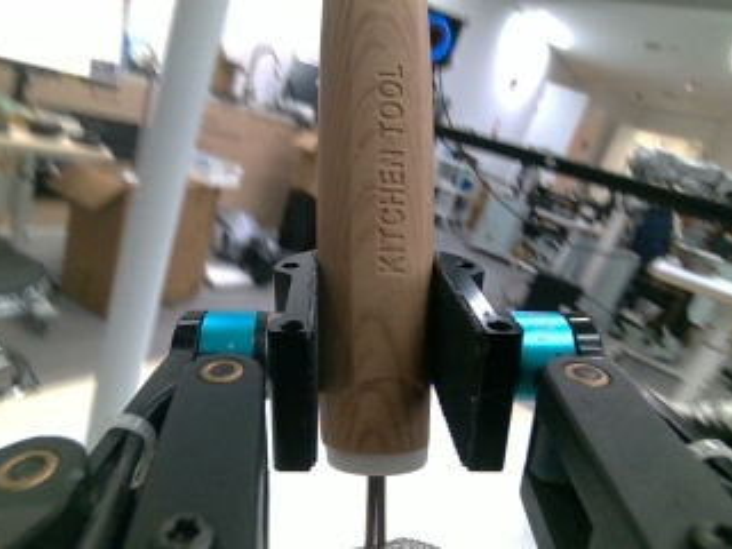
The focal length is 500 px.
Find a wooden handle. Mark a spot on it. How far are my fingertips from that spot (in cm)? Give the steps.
Where the fingertips would meet: pixel (369, 307), depth ≈ 11.4 cm
Wooden handle: pixel (376, 172), depth ≈ 8.5 cm
Forward = object depth - fingertip depth = 8.5 - 11.4 = -2.9 cm
Right of the fingertips ≈ -0.1 cm
Down from the fingertips ≈ -2.5 cm
Distance = √(forward² + right² + down²) = √((-2.9)² + (-0.1)² + (-2.5)²) = 3.8 cm
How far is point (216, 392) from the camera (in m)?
0.064
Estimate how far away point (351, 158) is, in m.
0.087
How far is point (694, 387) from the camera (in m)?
2.536
